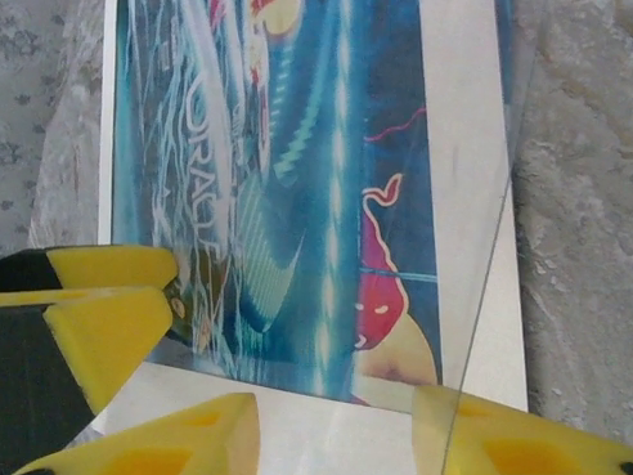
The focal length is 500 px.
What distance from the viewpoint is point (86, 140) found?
0.397m

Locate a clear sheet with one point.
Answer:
(471, 234)

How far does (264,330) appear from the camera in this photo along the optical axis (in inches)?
8.19

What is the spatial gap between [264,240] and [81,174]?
0.846ft

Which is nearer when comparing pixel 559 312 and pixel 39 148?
pixel 559 312

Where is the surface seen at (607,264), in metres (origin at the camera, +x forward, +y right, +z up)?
(0.115, 0.068, -0.006)

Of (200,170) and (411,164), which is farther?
(200,170)

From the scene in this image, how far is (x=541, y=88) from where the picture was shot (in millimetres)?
128

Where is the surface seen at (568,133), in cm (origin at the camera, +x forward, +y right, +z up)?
(12.3, 6.3, 2.6)

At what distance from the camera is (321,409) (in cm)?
18.0

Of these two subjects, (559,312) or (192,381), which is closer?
(559,312)

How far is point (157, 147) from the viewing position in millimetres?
296

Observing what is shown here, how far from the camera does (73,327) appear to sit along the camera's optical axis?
148 millimetres

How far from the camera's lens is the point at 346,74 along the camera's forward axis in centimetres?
18.0

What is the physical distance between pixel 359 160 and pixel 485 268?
5.9 cm

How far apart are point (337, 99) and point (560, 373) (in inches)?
4.56

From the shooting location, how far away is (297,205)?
0.197 meters

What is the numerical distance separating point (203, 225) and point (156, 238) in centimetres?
5.4
